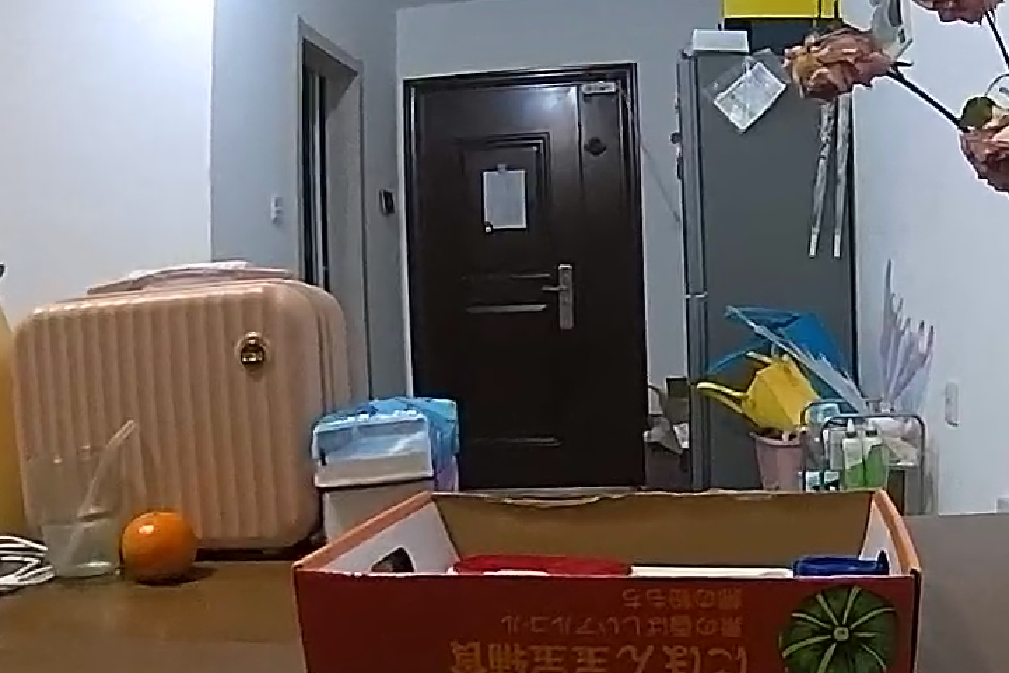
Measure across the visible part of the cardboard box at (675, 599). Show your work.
Physical size ≈ 32.1 cm
Opposite edges: (297, 599), (918, 599)
Size in the image = 918 - 297 = 621 px
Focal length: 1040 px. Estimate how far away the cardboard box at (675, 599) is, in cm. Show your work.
Distance from the camera = focal length * physical size / size in the image = 1040 * 32.1 / 621 = 53.8 cm
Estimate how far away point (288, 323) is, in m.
0.828
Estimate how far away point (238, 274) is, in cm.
88.0
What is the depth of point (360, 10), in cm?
431.7
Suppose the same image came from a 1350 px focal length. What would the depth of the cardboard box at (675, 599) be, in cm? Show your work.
Distance from the camera = focal length * physical size / size in the image = 1350 * 32.1 / 621 = 69.8 cm
